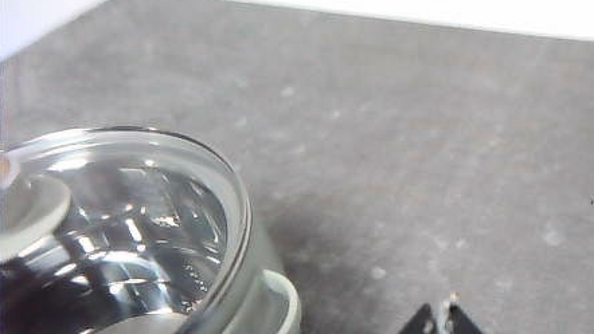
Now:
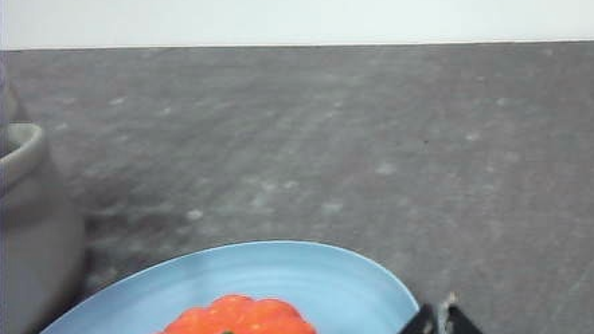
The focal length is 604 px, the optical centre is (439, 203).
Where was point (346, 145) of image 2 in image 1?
[511, 194]
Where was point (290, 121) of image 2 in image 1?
[455, 148]
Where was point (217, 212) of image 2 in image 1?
[397, 273]
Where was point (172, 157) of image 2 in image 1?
[349, 185]
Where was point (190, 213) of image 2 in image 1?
[373, 271]
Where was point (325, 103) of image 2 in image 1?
[487, 126]
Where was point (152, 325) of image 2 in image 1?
out of view
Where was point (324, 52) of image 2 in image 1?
[480, 40]
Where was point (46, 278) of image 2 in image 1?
out of view
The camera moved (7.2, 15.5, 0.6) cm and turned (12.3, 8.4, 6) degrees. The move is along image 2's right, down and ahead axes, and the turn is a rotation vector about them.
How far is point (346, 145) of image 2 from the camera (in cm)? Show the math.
In image 1: (511, 194)
Lens distortion: small
With the camera's turn undone = (511, 194) rotated by (-12.3, -8.4, -6) degrees = (428, 322)
Parallax in y = 322 - 145 = 177 px
Pixels from centre = 322 - 203 = 119 px
Depth = (focal length × move down - pixels from centre × move ahead) / parallax = (604 × 15.5 - 119 × 0.6) / 177 = (9362 - 71.4) / 177 = 9290.6 / 177 = 52.5 cm
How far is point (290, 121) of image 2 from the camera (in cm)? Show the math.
In image 1: (455, 148)
Lens distortion: small
With the camera's turn undone = (455, 148) rotated by (-12.3, -8.4, -6) degrees = (367, 282)
Parallax in y = 282 - 121 = 161 px
Pixels from centre = 282 - 203 = 79 px
Depth = (focal length × move down - pixels from centre × move ahead) / parallax = (604 × 15.5 - 79 × 0.6) / 161 = (9362 - 47.4) / 161 = 9314.6 / 161 = 57.9 cm
